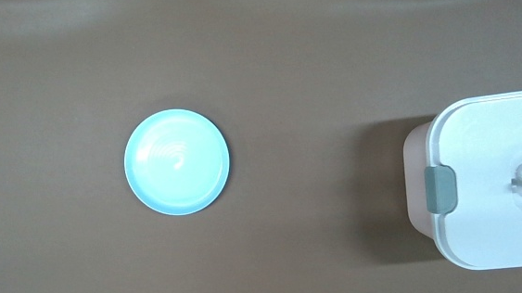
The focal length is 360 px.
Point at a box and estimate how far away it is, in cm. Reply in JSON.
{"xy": [486, 182], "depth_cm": 48.3}
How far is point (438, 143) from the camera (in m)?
0.483
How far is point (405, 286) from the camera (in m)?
0.648
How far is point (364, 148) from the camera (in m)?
0.636
